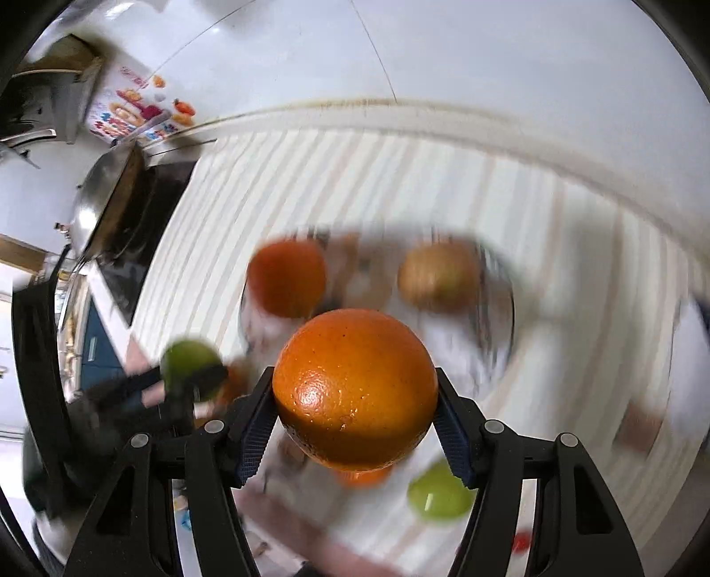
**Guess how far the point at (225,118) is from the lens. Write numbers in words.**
forty centimetres

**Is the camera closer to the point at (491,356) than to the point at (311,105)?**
yes

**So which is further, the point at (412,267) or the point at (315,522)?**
the point at (315,522)

